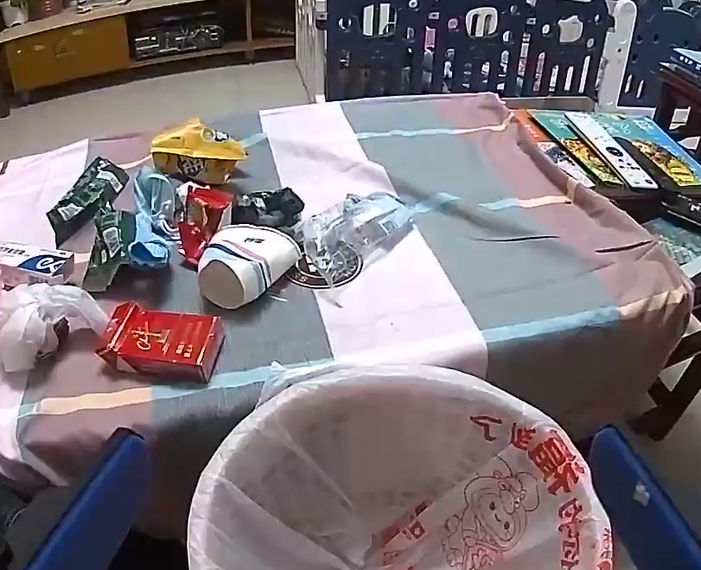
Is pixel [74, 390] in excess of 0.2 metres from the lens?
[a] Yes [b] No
[a]
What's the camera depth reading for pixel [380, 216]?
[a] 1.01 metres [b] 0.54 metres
[b]
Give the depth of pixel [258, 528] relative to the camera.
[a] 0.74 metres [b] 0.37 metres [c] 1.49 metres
[b]
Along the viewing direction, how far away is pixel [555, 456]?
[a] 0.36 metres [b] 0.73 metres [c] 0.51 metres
[a]
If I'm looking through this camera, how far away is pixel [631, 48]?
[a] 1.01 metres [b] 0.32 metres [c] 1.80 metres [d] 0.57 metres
[c]
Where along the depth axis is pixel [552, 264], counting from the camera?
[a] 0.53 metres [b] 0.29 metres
[a]
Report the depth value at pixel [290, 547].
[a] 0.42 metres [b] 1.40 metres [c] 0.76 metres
[a]
